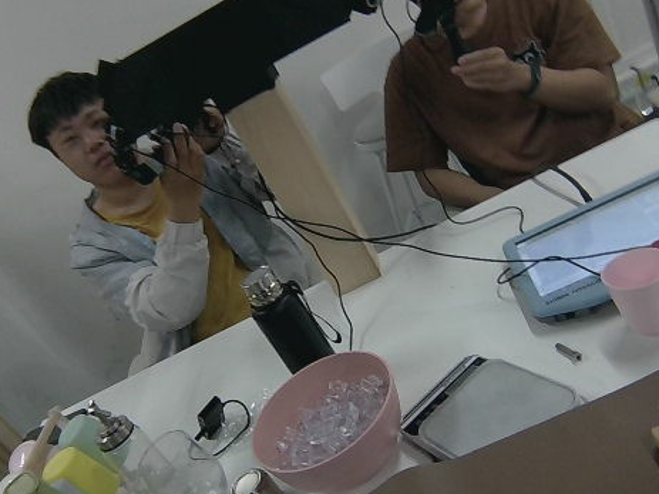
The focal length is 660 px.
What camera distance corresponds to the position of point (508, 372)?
0.785 metres

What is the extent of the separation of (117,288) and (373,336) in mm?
722

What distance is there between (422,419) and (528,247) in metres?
0.344

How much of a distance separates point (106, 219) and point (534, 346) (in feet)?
3.634

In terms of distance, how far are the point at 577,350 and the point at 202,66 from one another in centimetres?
69.1

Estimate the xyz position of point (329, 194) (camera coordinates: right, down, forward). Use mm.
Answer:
(0, -90, 1145)

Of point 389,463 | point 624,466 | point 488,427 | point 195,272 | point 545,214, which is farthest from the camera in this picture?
point 195,272

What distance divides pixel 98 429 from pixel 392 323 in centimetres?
47.3

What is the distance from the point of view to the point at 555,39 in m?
1.426

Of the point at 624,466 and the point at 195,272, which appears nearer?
the point at 624,466

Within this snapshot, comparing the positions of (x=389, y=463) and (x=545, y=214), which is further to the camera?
(x=545, y=214)

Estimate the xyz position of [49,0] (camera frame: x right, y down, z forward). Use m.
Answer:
(-0.930, -0.816, 2.239)

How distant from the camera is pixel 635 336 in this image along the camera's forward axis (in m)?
0.784

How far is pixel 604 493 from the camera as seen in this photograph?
516 mm

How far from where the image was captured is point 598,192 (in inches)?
42.84

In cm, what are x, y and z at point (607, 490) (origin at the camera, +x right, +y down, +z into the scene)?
(22.1, 19.4, 51.7)

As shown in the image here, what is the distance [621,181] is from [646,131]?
16.7 centimetres

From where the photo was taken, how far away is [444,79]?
1516mm

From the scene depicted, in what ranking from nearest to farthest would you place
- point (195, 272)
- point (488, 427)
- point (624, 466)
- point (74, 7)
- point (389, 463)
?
point (624, 466)
point (488, 427)
point (389, 463)
point (195, 272)
point (74, 7)

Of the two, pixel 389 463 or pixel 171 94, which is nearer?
pixel 389 463

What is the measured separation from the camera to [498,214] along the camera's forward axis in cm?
120.1

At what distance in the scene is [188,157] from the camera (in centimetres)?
118.9

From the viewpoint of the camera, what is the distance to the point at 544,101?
1387mm
